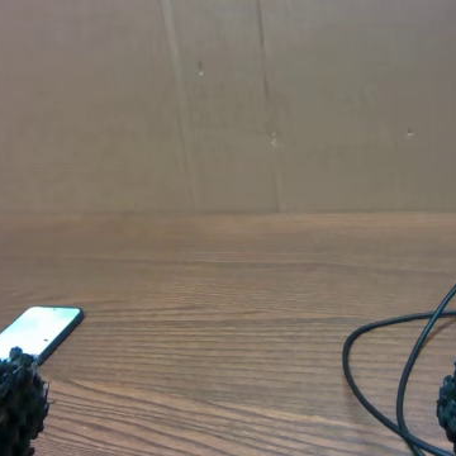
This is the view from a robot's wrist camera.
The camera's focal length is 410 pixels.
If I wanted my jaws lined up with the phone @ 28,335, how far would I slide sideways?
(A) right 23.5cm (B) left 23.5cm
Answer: B
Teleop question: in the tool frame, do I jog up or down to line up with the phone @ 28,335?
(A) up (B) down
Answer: B
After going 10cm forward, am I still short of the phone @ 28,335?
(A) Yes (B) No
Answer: A
